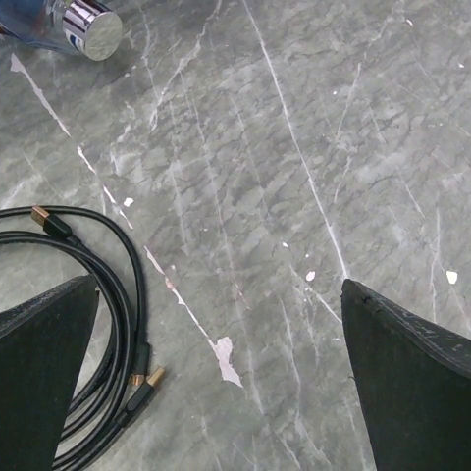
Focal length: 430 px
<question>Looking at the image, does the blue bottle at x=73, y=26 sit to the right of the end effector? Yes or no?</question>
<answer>No.</answer>
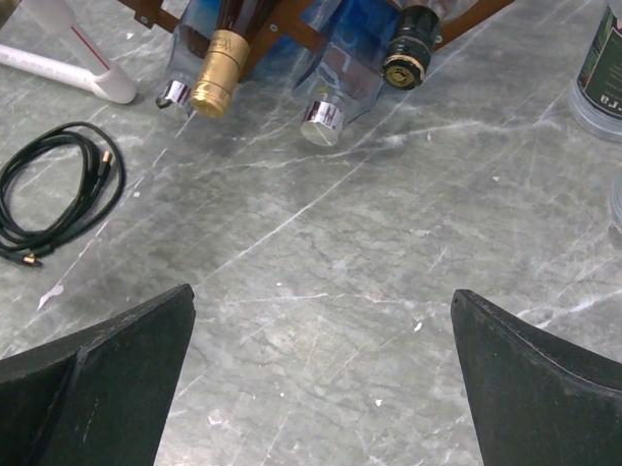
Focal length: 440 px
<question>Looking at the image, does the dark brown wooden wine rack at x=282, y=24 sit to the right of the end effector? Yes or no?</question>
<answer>No.</answer>
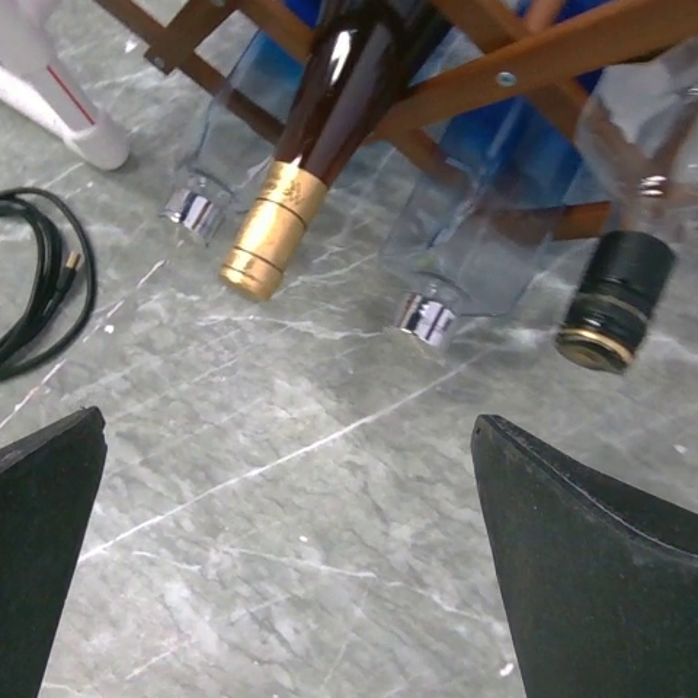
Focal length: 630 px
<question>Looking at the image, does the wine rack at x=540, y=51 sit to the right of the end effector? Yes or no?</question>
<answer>Yes.</answer>
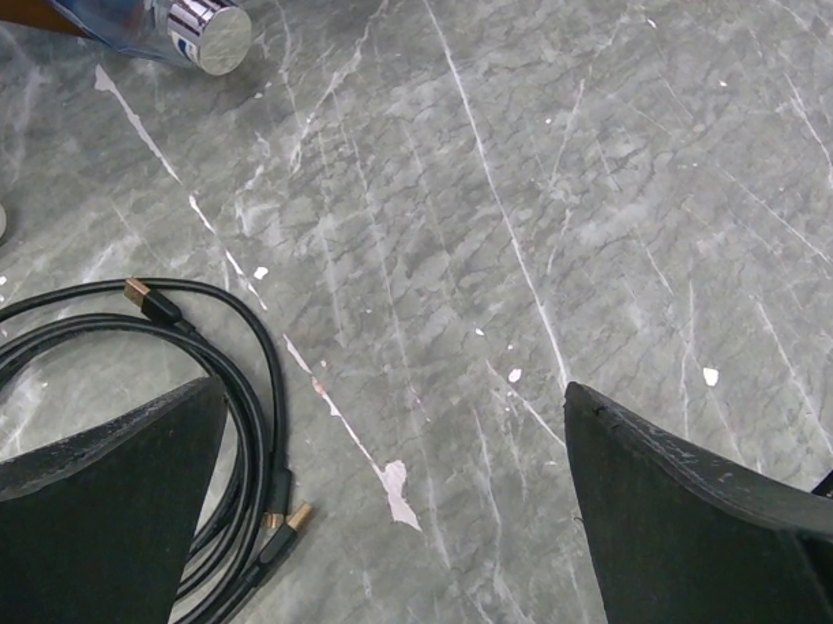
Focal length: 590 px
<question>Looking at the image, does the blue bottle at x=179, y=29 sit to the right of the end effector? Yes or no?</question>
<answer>No.</answer>
